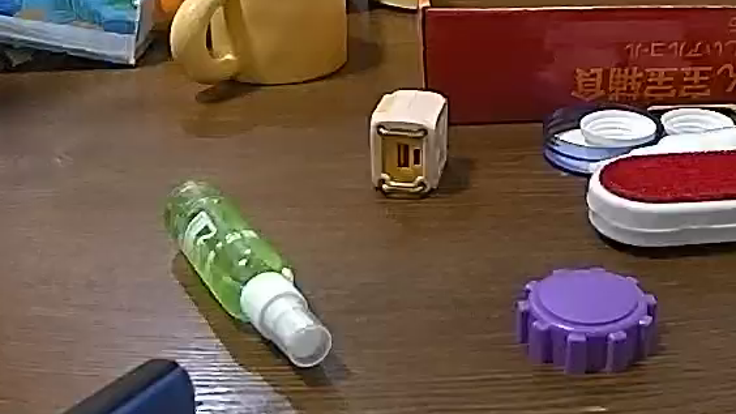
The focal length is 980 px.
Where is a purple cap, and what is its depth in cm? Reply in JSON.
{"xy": [585, 319], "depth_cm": 35.7}
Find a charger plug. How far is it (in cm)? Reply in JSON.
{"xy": [409, 145], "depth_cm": 48.4}
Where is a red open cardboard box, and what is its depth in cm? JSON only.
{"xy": [676, 47], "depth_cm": 57.0}
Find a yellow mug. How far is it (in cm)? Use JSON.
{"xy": [265, 12], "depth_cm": 62.0}
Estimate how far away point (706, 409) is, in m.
0.334
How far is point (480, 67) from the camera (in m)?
0.563
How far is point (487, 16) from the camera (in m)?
0.551
